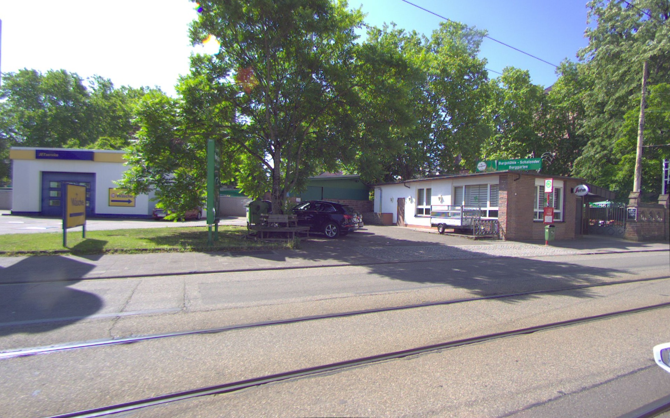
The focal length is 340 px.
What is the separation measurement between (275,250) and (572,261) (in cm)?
883

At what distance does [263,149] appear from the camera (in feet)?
43.9

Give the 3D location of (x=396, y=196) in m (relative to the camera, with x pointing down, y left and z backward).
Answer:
(-1.10, -4.44, -25.91)

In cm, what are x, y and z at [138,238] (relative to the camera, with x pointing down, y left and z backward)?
(79, 606, -1046)

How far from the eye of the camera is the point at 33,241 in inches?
367

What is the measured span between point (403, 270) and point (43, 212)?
87.9 feet

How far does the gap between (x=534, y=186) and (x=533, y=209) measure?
3.97ft

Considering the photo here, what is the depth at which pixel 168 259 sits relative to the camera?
337 inches

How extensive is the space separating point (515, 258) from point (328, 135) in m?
8.11

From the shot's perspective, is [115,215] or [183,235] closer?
[183,235]

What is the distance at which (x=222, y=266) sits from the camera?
7.94 meters

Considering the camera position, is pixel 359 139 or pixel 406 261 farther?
pixel 359 139

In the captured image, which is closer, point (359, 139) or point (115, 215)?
point (359, 139)

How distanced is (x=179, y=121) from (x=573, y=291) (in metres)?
13.2

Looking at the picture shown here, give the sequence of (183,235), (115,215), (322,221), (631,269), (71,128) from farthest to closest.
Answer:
1. (71,128)
2. (115,215)
3. (322,221)
4. (183,235)
5. (631,269)

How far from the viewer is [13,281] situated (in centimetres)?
620

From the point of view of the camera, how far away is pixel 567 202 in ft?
64.7

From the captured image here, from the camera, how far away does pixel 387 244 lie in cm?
1286

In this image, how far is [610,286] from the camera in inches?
272

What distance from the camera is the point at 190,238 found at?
11241mm

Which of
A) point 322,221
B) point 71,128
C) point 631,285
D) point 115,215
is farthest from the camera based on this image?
point 71,128

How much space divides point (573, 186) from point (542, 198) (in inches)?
75.2

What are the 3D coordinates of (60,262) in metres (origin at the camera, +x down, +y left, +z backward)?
(1.10, 6.19, -7.69)
